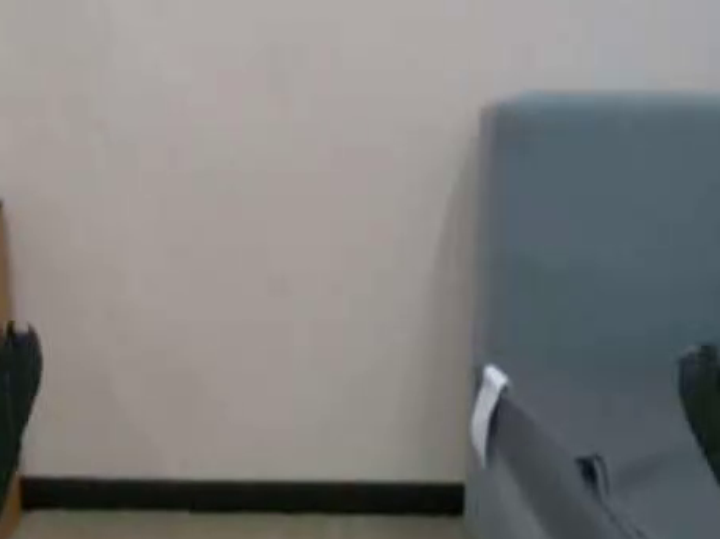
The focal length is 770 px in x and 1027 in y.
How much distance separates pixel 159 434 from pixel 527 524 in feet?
2.48

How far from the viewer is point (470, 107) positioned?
135.4 cm

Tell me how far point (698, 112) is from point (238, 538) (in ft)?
2.94

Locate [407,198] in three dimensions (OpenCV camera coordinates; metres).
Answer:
(0.081, -0.090, 1.365)

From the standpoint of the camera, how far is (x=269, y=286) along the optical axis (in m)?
1.36

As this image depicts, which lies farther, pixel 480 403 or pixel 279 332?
pixel 279 332

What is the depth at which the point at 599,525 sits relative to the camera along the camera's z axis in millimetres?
675

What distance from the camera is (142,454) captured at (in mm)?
1375

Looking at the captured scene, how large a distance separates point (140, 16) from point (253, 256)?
1.181 feet

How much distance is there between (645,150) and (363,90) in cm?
45.3

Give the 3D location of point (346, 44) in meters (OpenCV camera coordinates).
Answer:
(-0.026, -0.283, 1.329)

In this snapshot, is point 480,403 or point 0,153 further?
point 0,153

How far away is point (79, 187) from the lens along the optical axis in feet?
4.34

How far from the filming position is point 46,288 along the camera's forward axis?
4.381 feet

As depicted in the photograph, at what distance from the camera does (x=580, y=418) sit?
0.89 metres

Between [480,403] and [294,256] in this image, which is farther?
[294,256]

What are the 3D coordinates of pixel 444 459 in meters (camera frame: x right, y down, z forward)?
(0.153, 0.266, 1.420)

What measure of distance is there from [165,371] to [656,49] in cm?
94.4

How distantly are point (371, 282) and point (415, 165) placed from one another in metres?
0.17

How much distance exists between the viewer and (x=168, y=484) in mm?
1388

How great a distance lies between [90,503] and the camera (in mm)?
1368
